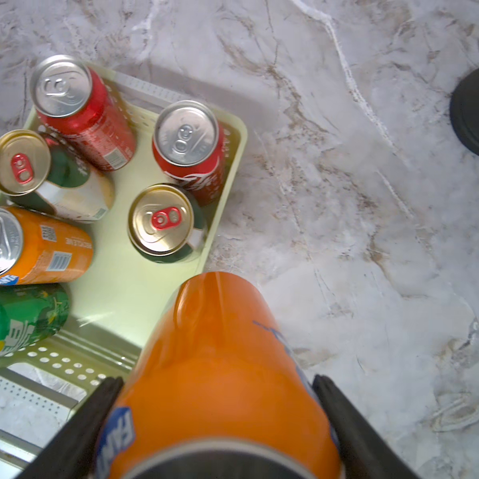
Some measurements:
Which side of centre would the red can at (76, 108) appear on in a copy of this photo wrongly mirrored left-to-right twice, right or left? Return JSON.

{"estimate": "left"}

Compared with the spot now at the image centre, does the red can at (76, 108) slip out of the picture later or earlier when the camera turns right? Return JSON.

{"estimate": "earlier"}

